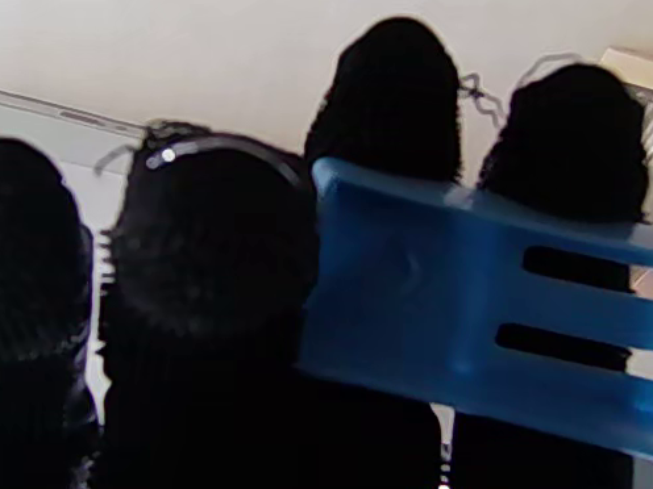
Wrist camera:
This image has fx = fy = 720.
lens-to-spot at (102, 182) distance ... 72.3 cm
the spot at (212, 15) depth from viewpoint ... 62.1 cm
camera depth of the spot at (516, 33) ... 65.5 cm
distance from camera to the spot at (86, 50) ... 63.5 cm
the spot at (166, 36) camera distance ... 63.1 cm
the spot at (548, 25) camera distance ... 65.3 cm
